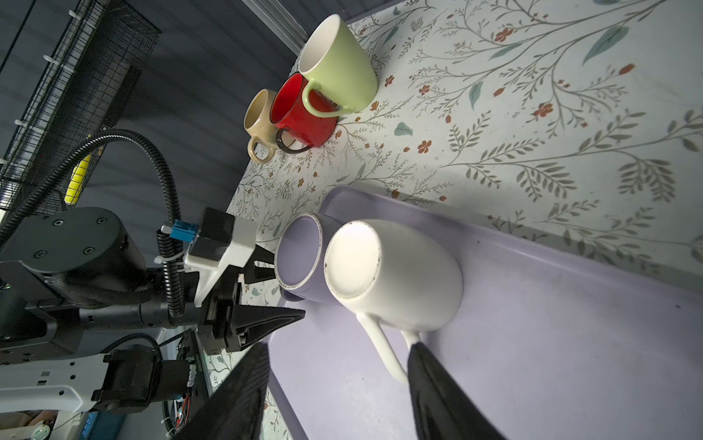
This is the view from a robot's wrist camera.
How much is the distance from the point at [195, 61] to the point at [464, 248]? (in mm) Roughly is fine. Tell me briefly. Best guess: 711 mm.
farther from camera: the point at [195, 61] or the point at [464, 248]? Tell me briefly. The point at [195, 61].
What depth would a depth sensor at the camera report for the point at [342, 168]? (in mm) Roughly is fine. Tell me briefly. Looks like 382 mm.
